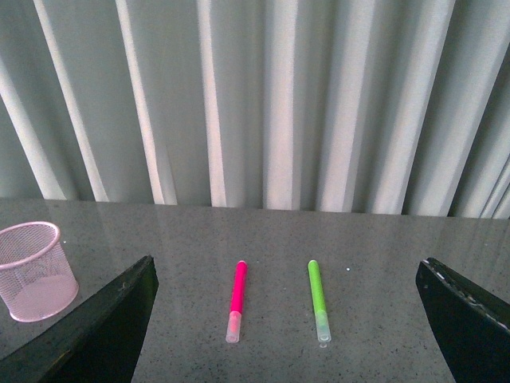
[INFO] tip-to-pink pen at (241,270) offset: left: 29 mm, down: 265 mm, forward: 279 mm
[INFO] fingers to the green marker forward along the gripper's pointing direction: 229 mm
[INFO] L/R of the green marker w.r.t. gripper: right
